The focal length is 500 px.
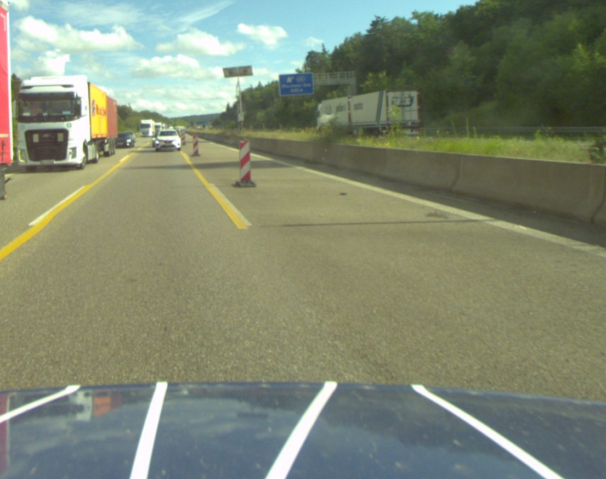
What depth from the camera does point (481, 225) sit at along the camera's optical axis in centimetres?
892

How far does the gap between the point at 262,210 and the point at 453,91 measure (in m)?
48.9

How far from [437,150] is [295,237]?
6558 mm

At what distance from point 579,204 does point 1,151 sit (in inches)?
354

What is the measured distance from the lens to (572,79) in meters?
35.5

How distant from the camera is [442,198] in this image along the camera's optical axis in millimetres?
11735

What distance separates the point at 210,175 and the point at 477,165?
8425mm

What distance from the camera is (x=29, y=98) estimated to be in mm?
16721

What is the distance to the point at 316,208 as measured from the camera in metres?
10.3

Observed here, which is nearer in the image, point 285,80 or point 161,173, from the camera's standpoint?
point 161,173

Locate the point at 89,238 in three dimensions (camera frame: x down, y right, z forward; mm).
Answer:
(71, -3299, 7400)

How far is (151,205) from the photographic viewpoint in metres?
10.5

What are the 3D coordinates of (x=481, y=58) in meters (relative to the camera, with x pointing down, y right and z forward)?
(-20.52, 19.39, 60.99)

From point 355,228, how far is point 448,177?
176 inches

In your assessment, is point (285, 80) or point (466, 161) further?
point (285, 80)

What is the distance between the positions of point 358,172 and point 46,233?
10935 mm

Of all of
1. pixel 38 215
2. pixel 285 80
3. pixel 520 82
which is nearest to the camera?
pixel 38 215

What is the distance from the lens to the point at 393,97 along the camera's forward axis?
4059cm

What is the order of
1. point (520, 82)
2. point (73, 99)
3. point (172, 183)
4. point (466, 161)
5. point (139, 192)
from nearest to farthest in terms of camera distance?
1. point (466, 161)
2. point (139, 192)
3. point (172, 183)
4. point (73, 99)
5. point (520, 82)

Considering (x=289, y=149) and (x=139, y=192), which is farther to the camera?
(x=289, y=149)

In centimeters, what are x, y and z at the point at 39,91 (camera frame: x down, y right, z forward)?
(-545, -1003, 1689)

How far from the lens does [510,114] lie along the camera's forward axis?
47.2 metres

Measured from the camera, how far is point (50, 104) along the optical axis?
17305mm
